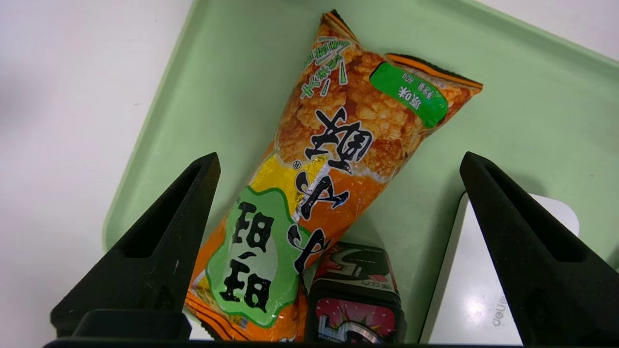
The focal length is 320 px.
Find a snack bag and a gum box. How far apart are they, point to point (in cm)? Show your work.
Snack bag: at (339, 145), depth ≈ 15.3 cm
Gum box: at (354, 295), depth ≈ 13.6 cm
Difference in the image plane ≈ 6.7 cm
Depth difference = 15.3 - 13.6 = 1.7 cm
Distance = sqrt(difference in the image plane^2 + depth difference^2) = sqrt(6.7^2 + 1.7^2) = 6.9 cm
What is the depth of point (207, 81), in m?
0.221
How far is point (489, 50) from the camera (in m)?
0.193
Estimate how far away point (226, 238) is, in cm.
18.2
